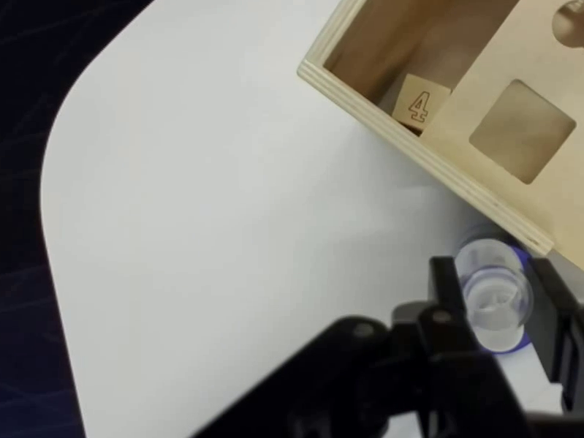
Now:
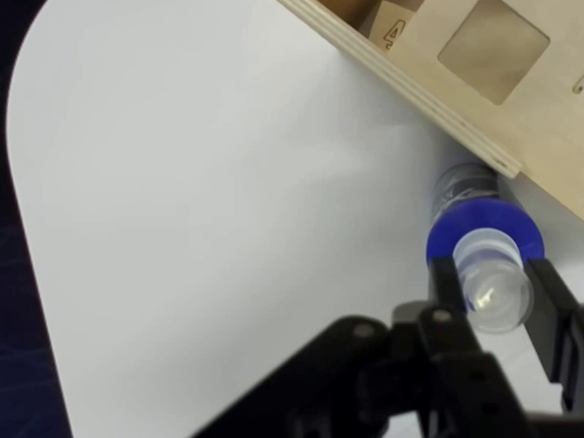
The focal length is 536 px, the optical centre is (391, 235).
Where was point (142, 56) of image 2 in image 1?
[173, 124]
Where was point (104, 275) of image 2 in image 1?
[132, 334]
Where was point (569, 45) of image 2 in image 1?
out of view
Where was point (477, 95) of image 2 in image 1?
[507, 175]
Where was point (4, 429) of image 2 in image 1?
out of view
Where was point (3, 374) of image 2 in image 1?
[13, 418]
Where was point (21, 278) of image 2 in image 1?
[34, 321]
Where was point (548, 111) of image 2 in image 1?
[576, 190]
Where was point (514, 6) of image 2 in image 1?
[540, 93]
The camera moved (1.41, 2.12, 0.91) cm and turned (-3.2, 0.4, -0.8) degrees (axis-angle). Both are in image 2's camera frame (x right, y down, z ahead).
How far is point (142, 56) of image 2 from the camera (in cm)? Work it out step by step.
Match in image 1: (173, 124)
Lens distortion: small
Corrected for the turn = (173, 124) rotated by (3.2, -0.4, 0.8) degrees = (167, 89)
Parallax in y = 89 - 56 = 33 px
Pixels from centre = 89 - 235 = -146 px
Depth = (focal length * move down - pixels from centre * move ahead) / parallax = (536 * 2.12 - (-146) * 0.91) / 33 = (1136.32 - (-132.86)) / 33 = 1269.18 / 33 = 38.5 cm
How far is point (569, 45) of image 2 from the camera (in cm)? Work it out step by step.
Match in image 1: out of view, so can't triangulate
Depth: about 22.9 cm
